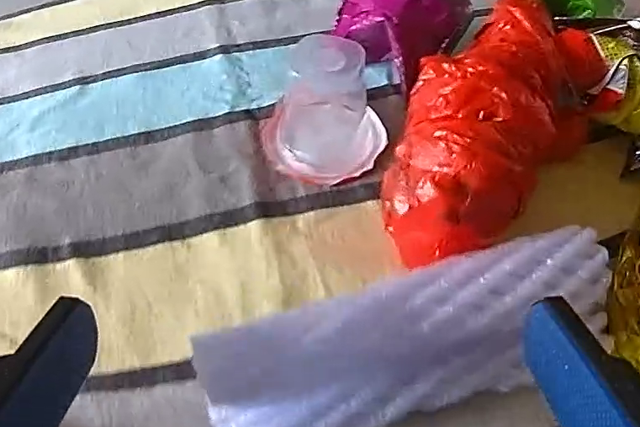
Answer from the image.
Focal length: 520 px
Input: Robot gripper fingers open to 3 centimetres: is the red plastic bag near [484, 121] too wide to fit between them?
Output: yes
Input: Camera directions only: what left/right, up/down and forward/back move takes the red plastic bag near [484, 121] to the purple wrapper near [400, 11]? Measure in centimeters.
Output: left 1.2 centimetres, up 4.8 centimetres, forward 6.2 centimetres
